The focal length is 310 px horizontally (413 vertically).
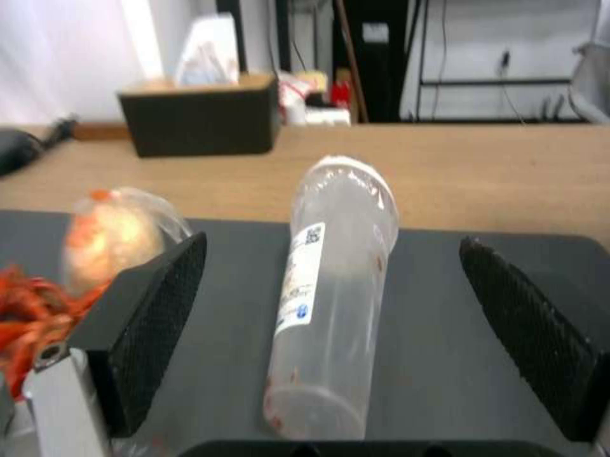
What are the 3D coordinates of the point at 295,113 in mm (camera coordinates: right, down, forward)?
(-30, -260, 921)

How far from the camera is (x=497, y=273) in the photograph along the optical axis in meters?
0.097

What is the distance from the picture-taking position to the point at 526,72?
232.9 centimetres

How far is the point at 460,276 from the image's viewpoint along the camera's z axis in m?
0.280

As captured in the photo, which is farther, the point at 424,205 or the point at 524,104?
the point at 524,104

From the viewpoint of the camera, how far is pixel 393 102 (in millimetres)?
2563

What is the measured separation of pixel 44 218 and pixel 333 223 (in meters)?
0.398

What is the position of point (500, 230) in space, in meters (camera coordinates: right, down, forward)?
(0.206, 0.001, 0.325)

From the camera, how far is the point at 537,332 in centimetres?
8.2

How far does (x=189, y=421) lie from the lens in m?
0.204

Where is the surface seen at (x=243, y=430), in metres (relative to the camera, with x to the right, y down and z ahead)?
(-0.040, 0.097, 0.199)

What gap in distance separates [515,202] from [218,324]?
34.3cm

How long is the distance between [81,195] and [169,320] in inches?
17.37

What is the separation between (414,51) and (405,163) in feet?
7.567

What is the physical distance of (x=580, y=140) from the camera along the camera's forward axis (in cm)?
46.0

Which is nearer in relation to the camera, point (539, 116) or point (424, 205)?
point (424, 205)

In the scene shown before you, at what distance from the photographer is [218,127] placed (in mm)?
467

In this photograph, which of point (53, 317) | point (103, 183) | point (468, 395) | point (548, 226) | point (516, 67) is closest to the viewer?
point (468, 395)

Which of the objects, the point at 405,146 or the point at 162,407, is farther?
the point at 405,146

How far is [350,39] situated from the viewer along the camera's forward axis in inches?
92.08

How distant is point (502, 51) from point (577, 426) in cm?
282.3

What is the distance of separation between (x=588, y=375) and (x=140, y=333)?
10.4cm

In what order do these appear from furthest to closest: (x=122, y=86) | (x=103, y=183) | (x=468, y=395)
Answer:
(x=122, y=86) > (x=103, y=183) > (x=468, y=395)
